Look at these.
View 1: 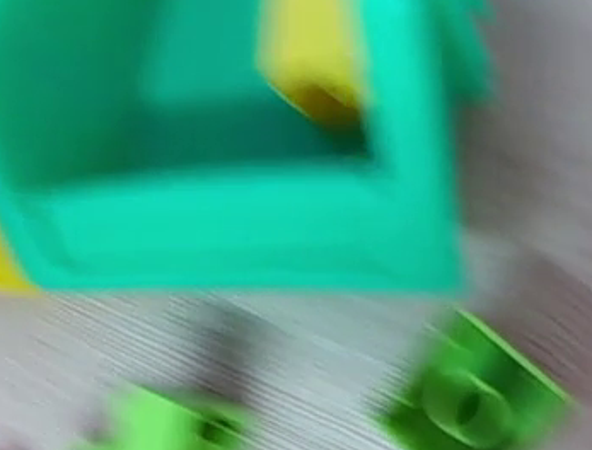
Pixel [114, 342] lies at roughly 22 centimeters from the camera.
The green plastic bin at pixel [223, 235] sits 16 centimeters from the camera.
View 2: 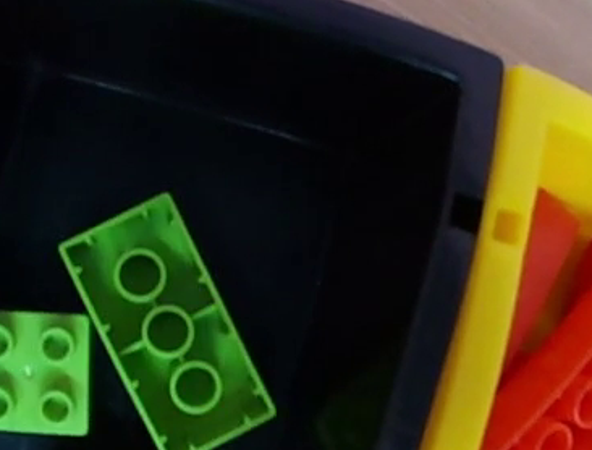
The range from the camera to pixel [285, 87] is 16 centimeters.
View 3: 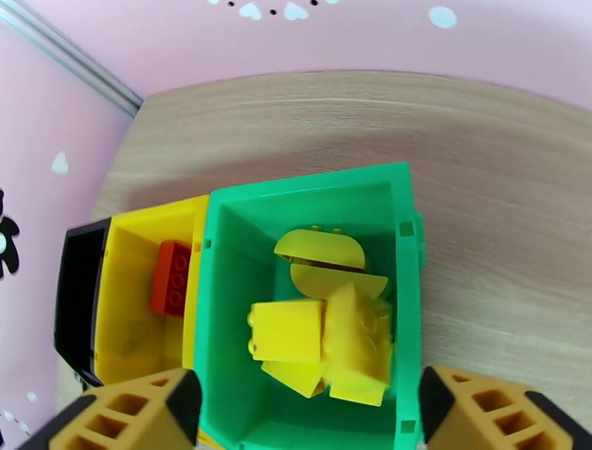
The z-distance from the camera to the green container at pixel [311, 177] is 16 centimeters.
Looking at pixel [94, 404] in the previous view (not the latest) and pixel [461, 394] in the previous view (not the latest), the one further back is pixel [94, 404] in the previous view (not the latest).
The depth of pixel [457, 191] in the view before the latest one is 13 centimeters.
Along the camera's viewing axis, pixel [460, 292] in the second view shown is 13 centimeters out.
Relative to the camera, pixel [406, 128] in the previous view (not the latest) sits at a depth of 16 centimeters.
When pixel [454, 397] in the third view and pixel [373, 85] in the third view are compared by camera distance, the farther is pixel [373, 85] in the third view.
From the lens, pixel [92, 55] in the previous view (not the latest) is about 17 centimeters away.
